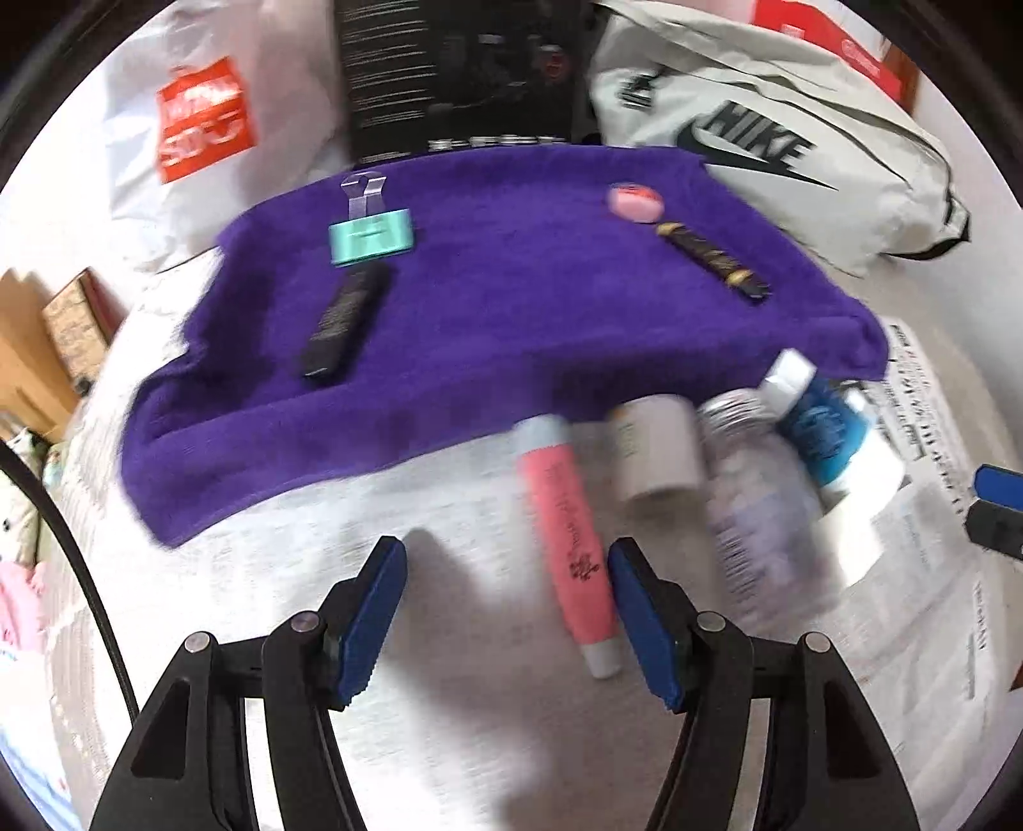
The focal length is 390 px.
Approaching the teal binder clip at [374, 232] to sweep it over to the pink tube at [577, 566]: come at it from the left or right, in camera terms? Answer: Left
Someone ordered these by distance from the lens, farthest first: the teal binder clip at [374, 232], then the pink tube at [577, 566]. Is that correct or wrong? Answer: Correct
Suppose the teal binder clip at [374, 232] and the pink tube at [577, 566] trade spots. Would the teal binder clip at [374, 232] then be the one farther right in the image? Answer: Yes
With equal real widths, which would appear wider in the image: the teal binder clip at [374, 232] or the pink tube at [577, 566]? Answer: The pink tube
